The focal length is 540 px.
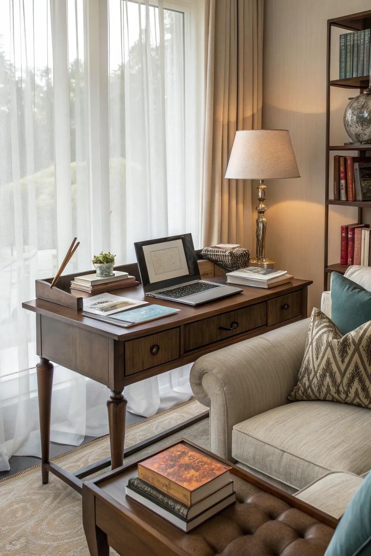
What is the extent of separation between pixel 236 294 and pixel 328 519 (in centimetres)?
120

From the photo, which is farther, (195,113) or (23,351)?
(195,113)

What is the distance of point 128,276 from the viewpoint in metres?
2.32

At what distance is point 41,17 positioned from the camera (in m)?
2.31

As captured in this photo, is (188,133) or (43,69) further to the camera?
(188,133)

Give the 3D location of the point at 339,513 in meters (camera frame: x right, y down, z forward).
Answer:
(0.36, 0.55, 1.25)

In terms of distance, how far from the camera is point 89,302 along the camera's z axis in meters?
2.05

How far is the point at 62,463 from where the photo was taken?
238 cm

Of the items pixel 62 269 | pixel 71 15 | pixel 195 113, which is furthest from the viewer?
pixel 195 113

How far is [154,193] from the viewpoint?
2.92 meters

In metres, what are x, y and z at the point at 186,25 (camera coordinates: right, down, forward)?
(0.00, -1.40, 2.99)

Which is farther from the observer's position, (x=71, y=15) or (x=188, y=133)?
(x=188, y=133)

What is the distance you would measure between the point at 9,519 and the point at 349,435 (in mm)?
1282

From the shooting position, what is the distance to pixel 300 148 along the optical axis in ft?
10.6

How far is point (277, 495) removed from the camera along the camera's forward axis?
4.05ft

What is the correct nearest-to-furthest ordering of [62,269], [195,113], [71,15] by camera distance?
[62,269], [71,15], [195,113]

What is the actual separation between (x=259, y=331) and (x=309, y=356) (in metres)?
0.44

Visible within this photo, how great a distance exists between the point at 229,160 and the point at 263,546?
2.07 meters

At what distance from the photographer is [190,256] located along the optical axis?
7.91 ft

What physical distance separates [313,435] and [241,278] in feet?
3.06

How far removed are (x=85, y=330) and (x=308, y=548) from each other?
1.06 m

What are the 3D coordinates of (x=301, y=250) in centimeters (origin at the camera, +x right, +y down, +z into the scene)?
(72, -17, 333)

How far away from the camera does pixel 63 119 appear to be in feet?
8.01
